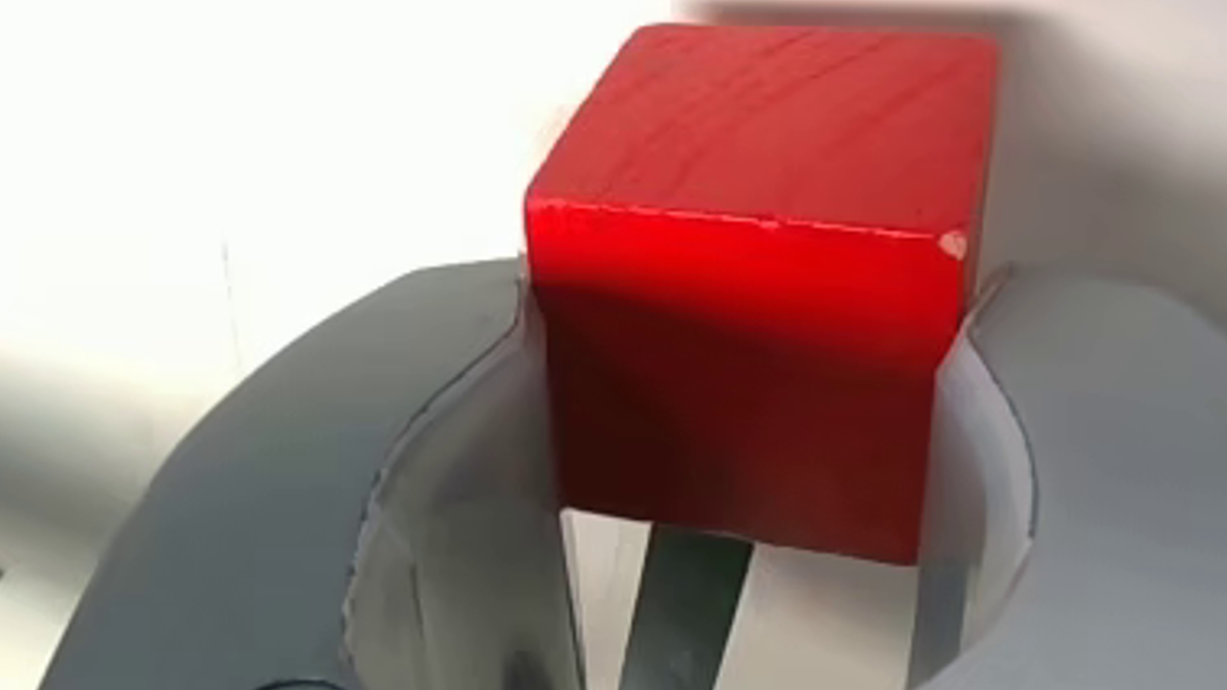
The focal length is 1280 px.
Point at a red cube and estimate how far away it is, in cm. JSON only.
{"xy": [763, 278], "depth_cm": 10.5}
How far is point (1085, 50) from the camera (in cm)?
14.7
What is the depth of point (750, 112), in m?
0.12
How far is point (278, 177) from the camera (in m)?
0.20
